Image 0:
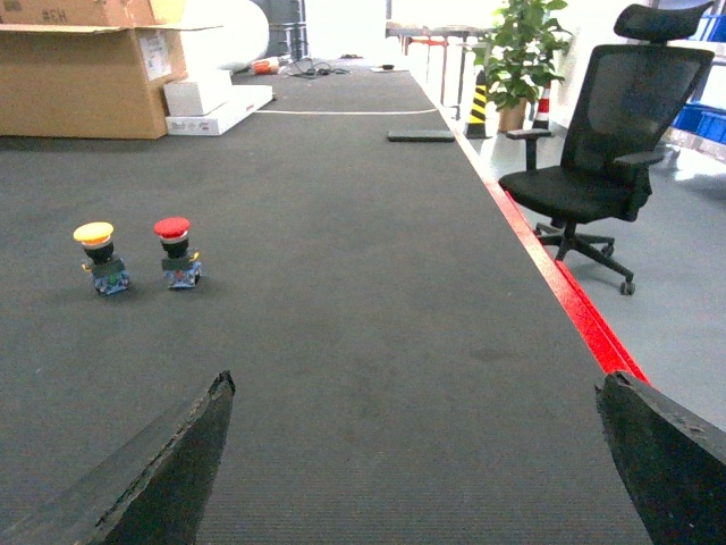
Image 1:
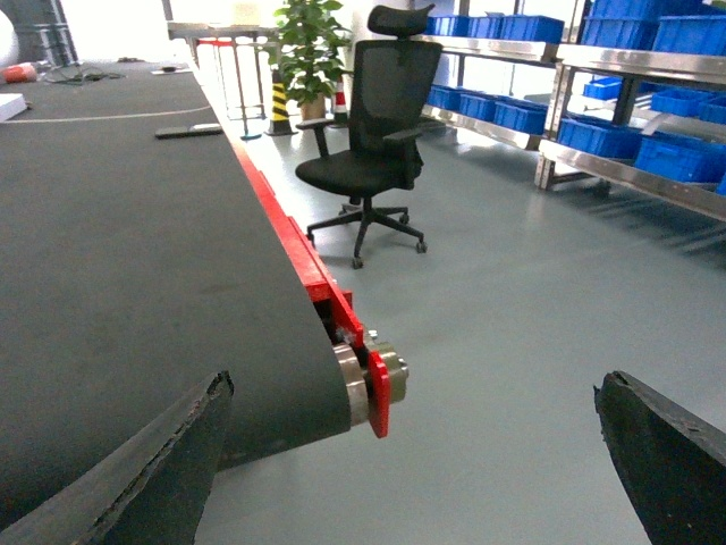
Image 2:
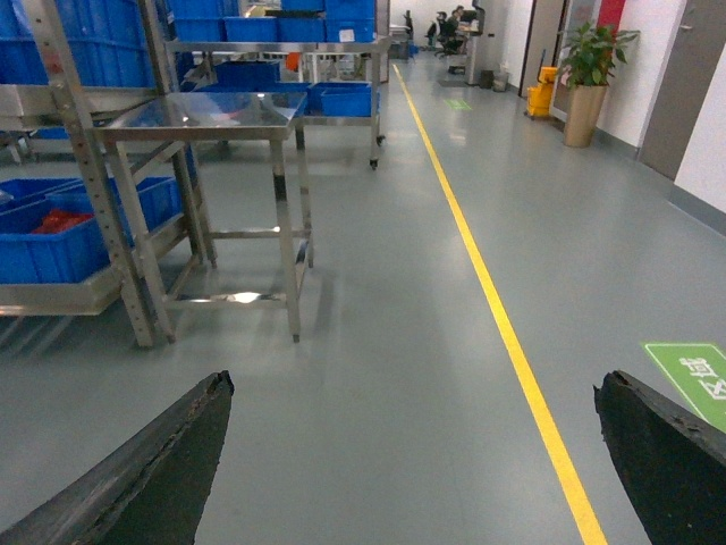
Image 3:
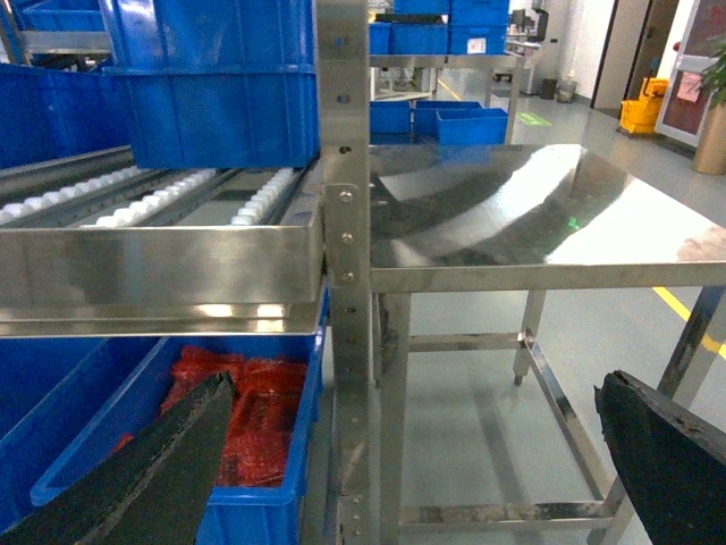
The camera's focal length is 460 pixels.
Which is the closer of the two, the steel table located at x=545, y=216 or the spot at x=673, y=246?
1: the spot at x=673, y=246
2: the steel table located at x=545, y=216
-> 1
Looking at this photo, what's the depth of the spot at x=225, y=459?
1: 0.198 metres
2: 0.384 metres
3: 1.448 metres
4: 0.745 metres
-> 4
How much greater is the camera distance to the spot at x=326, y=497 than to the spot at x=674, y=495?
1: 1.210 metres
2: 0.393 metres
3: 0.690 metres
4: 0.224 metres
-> 3
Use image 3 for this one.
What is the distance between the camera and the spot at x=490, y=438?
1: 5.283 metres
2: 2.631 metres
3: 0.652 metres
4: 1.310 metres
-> 4
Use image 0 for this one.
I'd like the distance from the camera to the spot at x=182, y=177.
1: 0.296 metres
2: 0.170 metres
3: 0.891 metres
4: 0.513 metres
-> 3
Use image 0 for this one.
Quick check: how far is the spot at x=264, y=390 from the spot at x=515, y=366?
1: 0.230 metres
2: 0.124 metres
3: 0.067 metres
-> 1
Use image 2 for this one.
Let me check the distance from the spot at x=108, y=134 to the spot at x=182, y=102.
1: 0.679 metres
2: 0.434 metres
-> 2
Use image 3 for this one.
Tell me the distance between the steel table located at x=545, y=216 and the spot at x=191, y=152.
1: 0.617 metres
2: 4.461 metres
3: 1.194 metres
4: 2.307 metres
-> 1
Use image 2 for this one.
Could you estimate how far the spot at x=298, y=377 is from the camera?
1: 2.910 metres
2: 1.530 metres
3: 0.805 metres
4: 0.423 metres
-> 2
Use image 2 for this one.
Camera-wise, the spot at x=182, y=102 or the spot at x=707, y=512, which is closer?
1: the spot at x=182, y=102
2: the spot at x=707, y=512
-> 2
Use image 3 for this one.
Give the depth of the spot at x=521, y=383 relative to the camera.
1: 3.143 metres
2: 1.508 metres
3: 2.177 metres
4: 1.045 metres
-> 2
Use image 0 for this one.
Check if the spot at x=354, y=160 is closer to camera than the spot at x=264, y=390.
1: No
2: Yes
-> 1
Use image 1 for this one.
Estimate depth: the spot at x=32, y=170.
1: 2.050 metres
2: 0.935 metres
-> 2
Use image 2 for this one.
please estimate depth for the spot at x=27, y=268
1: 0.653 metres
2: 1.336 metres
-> 2
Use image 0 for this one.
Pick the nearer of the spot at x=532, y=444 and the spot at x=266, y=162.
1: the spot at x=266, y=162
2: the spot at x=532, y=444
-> 2
